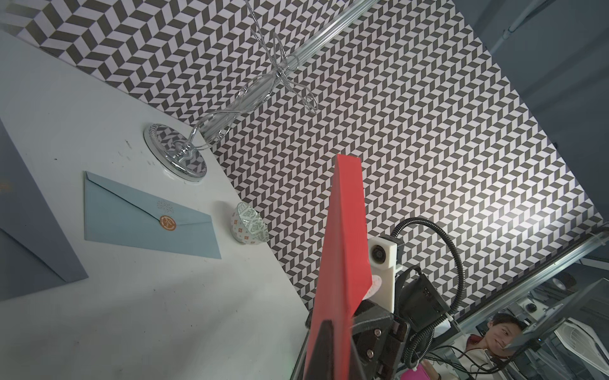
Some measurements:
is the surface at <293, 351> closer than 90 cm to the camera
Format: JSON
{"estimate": true}

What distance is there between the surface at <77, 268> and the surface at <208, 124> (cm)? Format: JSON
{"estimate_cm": 60.7}

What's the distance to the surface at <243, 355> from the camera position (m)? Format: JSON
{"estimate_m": 0.372}

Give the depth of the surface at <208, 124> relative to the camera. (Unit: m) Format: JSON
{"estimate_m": 0.740}

